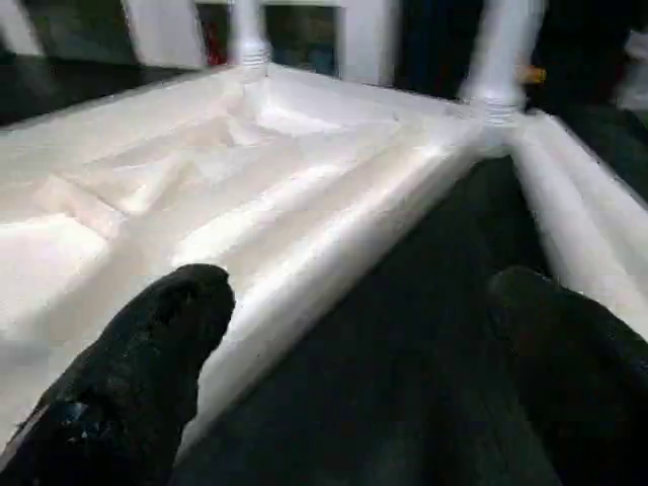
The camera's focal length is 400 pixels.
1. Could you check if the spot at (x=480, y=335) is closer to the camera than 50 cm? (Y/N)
Y
